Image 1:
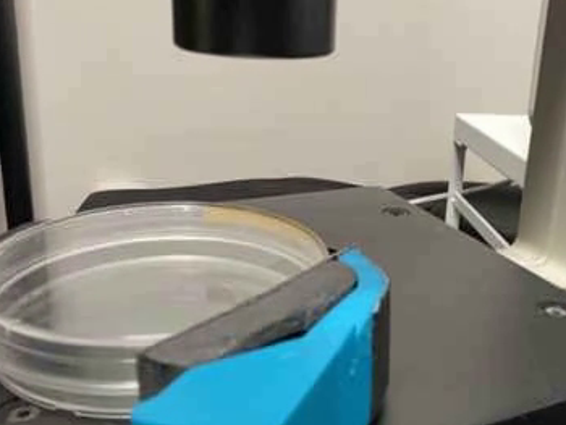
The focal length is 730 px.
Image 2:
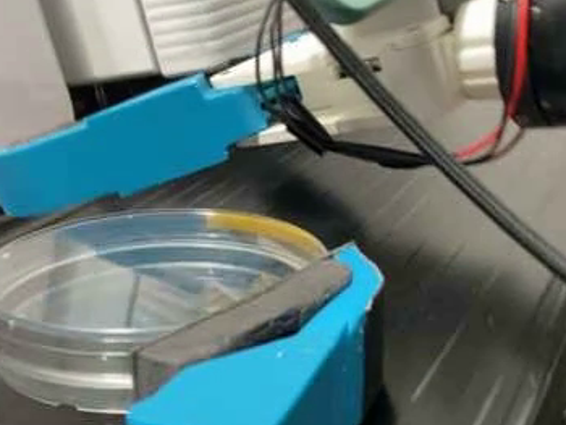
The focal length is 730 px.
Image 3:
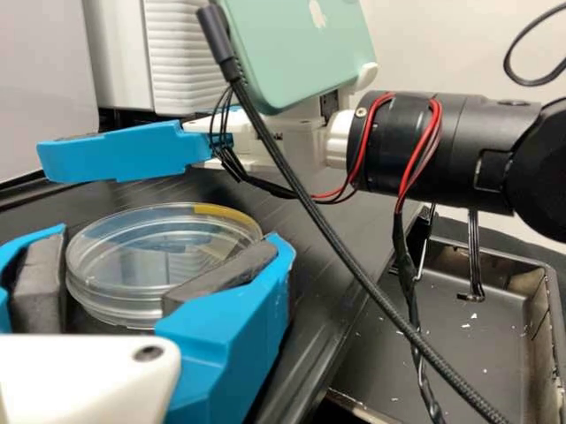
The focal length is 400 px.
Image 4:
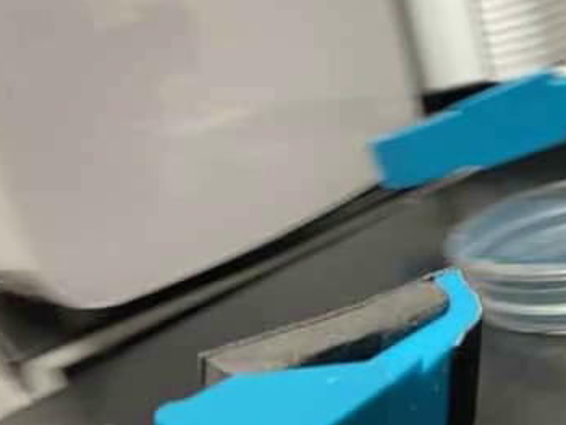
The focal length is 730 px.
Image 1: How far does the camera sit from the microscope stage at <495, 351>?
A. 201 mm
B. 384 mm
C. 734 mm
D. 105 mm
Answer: A
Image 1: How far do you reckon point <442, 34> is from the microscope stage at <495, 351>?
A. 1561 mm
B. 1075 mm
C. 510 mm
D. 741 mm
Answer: D
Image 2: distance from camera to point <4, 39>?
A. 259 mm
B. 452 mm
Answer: B
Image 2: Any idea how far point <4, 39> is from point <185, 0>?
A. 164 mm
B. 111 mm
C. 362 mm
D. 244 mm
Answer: B
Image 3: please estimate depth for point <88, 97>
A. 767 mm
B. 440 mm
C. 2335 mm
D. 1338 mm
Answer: B
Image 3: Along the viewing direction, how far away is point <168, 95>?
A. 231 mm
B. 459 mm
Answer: B
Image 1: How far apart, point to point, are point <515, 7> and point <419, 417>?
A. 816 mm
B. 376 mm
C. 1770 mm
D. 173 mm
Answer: A
